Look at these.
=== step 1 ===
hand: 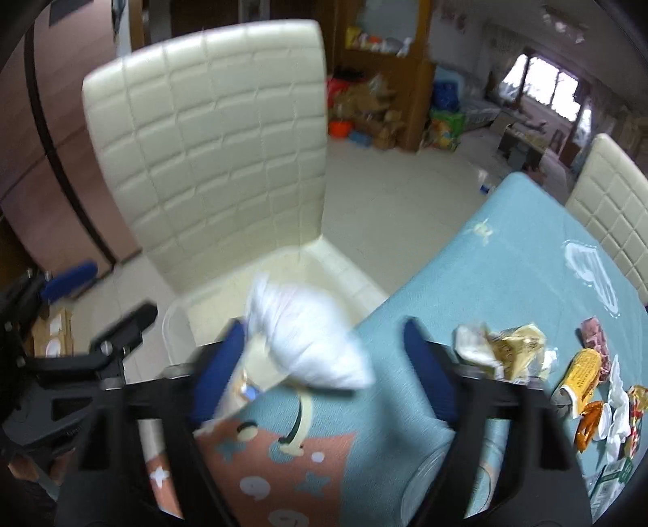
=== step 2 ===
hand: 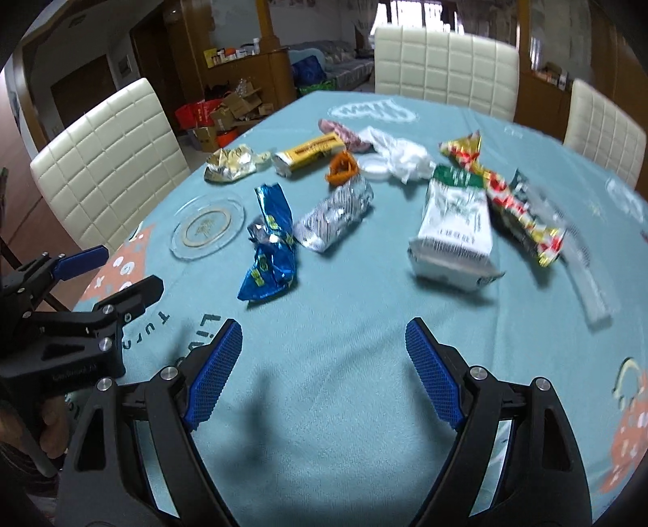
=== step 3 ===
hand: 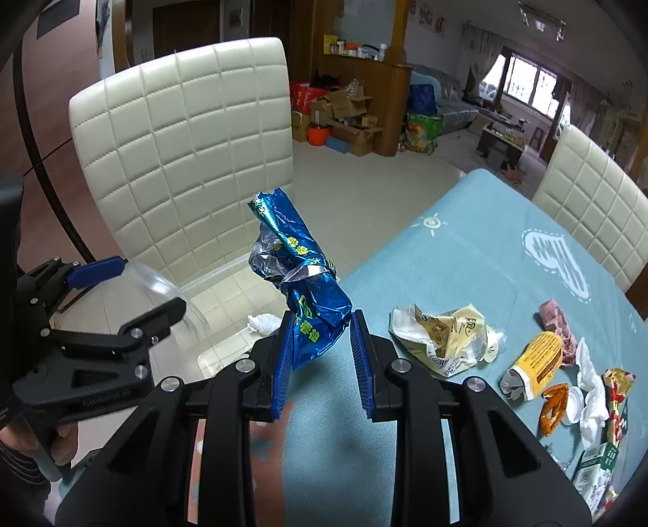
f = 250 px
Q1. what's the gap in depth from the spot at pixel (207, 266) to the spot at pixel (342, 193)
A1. around 111 cm

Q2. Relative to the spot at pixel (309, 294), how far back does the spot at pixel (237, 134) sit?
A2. around 27 cm

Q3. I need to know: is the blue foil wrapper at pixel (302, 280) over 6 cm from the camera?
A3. yes

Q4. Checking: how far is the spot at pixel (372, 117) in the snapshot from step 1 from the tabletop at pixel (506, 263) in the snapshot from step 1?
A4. around 204 cm

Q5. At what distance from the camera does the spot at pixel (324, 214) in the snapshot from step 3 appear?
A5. around 147 cm

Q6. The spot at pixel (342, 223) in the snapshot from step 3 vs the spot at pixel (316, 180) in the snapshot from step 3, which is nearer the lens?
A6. the spot at pixel (342, 223) in the snapshot from step 3

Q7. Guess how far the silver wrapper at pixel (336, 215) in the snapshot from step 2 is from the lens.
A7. around 19 cm

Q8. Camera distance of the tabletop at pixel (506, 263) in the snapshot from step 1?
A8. around 21 cm

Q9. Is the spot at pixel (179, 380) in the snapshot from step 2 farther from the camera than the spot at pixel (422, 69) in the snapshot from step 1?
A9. no

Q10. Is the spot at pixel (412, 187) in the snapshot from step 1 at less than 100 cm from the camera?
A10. no

